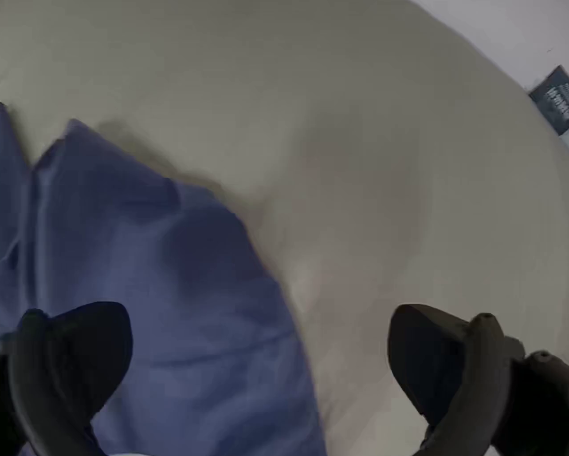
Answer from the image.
* **camera depth of the spot at (416, 259):** 17.6 cm
* **far object the spot at (467, 170) vs the spot at (271, 99):** The spot at (467, 170)
* **camera-nearest of the spot at (390, 141) and the spot at (323, 222):** The spot at (323, 222)
* **the spot at (304, 64) z distance from camera:** 19.3 cm
* **the spot at (114, 24) depth:** 15.9 cm
* **the spot at (114, 24) → the spot at (323, 222) length:** 28.4 cm
